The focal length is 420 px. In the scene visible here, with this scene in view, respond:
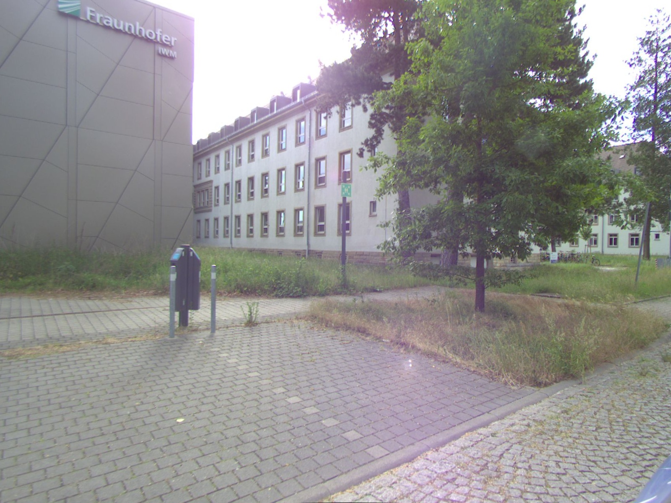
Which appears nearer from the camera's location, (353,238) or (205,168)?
(353,238)

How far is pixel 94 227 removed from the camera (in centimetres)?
1506

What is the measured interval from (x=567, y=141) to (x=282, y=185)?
30.0 meters

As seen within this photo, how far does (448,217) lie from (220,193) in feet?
137

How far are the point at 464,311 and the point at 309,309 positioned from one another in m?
3.26

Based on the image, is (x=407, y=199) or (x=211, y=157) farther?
(x=211, y=157)

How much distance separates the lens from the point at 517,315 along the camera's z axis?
26.8 ft

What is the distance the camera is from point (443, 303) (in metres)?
9.73

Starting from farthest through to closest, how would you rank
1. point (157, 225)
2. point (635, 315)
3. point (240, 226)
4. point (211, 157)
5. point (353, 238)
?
point (211, 157), point (240, 226), point (353, 238), point (157, 225), point (635, 315)

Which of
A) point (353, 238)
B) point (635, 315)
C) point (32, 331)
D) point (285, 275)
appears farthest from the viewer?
point (353, 238)

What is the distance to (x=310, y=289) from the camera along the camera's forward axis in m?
11.8

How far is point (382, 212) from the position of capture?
25.2m

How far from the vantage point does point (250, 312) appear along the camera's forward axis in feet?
27.9

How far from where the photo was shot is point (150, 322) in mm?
7566

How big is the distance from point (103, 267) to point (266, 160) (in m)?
26.9

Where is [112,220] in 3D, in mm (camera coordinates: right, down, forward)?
(-8052, -1082, 15330)

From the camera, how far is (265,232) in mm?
37793

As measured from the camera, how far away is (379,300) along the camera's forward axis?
9856 millimetres

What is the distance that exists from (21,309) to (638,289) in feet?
50.4

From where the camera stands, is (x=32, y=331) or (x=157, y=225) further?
(x=157, y=225)

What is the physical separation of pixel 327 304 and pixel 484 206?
3722 mm

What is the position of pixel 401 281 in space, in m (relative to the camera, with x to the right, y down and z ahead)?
(2.25, 0.97, 14.00)

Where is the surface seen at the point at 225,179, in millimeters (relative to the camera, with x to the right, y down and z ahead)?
(-11632, -7427, 44771)
